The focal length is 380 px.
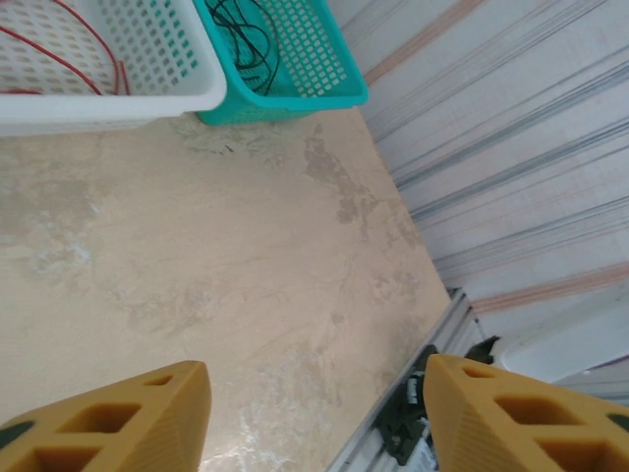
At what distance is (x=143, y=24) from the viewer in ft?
1.20

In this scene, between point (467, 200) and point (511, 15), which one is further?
point (467, 200)

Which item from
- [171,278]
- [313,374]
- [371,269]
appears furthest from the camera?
[371,269]

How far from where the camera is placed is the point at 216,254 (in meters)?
0.41

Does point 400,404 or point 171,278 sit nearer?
point 171,278

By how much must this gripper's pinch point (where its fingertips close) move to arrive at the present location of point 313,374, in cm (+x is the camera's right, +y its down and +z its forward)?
(0.2, 12.8, 34.9)

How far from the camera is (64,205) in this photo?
316 millimetres

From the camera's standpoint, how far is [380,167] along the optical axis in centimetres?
73.3

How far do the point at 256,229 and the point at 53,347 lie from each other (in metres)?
0.23

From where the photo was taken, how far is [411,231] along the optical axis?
28.74 inches

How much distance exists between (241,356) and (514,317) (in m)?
0.61

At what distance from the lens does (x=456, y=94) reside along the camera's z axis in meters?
0.71

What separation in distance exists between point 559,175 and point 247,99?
1.845 ft

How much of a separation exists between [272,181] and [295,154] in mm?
75

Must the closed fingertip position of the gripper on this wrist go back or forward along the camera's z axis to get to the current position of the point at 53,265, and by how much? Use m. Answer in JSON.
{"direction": "forward", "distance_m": 0.203}

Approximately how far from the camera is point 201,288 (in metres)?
0.38

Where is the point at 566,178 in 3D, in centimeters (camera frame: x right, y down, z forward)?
(43.4, -9.3, 64.3)

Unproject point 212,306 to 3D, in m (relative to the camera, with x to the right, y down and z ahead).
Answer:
(-0.097, 0.072, 0.381)

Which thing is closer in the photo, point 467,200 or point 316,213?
point 316,213

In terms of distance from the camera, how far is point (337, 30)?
55.4cm

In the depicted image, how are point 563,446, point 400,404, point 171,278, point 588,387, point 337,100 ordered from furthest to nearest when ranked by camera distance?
1. point 588,387
2. point 400,404
3. point 337,100
4. point 171,278
5. point 563,446

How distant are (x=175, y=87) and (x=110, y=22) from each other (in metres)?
0.11

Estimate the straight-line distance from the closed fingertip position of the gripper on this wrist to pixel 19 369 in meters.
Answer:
0.27

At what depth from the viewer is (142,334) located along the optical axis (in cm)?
32.5

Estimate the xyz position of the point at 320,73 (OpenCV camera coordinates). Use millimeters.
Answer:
(15, -240, 572)

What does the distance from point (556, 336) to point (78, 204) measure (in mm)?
484

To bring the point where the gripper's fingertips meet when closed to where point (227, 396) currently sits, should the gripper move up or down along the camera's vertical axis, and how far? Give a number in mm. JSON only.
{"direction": "down", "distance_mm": 120}
